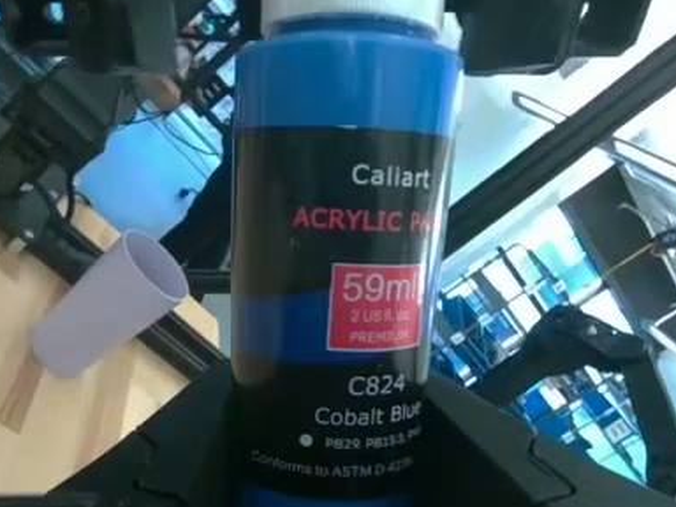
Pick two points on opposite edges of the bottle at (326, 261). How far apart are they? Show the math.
Actual size ≈ 3.1 cm
Opposite edges: (234, 258), (440, 265)
Size in the image = √((440 - 234)² + (265 - 258)²) = 206 px
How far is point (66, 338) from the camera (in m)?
0.492
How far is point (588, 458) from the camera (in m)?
0.068
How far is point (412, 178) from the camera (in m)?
0.078
